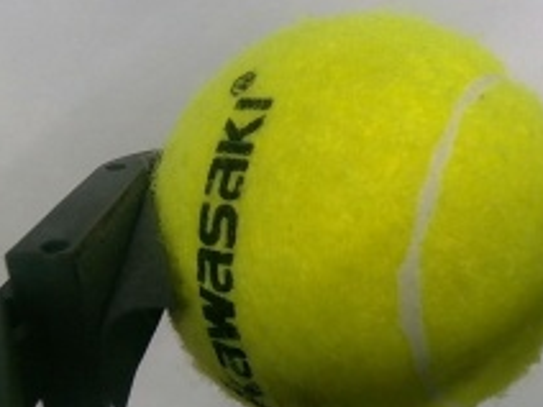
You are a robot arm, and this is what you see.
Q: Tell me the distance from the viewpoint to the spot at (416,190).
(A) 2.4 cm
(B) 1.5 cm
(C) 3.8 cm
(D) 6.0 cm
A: (D) 6.0 cm
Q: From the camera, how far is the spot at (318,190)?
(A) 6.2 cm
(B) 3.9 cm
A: (A) 6.2 cm
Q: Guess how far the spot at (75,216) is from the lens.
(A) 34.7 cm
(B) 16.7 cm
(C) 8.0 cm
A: (C) 8.0 cm
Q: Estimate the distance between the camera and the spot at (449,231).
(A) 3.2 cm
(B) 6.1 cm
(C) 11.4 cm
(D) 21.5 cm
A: (B) 6.1 cm
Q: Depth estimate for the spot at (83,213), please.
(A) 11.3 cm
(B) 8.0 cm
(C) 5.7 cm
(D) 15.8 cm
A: (B) 8.0 cm
